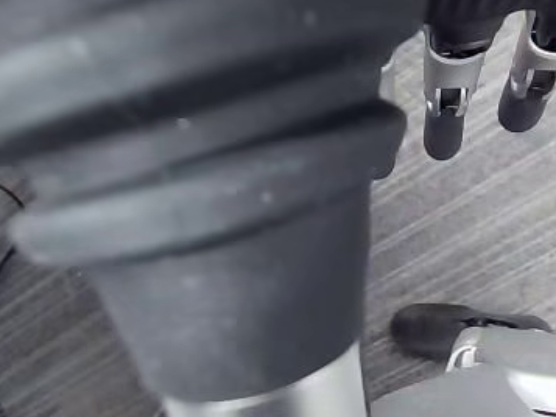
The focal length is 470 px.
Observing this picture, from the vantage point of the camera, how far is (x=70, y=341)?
82.3 cm

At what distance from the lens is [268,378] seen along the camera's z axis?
0.218 ft

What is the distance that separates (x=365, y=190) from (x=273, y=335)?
0.024m

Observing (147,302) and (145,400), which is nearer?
(147,302)

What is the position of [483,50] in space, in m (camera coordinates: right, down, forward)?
(0.063, -0.048, 0.141)

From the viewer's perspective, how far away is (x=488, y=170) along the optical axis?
57.8 cm

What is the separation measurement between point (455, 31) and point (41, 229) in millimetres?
101

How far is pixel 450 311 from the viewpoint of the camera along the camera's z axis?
21.96 inches

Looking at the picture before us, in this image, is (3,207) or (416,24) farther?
(3,207)

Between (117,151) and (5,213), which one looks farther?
(5,213)

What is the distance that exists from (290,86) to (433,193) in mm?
583

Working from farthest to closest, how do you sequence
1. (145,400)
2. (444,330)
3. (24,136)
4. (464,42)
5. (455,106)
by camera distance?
(145,400) → (444,330) → (455,106) → (464,42) → (24,136)

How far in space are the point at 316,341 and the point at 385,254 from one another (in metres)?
0.567

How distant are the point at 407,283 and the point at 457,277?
63 millimetres

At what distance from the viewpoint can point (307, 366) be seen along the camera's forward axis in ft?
0.224

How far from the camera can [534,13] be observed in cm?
11.2

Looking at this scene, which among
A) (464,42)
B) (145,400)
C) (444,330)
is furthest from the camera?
(145,400)

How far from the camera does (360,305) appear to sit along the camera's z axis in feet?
0.244

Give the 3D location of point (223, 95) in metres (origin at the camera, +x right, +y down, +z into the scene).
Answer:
(-0.006, -0.012, 0.053)

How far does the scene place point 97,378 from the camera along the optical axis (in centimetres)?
78.9

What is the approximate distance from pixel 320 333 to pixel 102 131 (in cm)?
3.9

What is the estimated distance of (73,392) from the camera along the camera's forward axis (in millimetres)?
807

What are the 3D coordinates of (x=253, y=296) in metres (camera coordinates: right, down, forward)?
(-0.003, 0.011, 0.061)
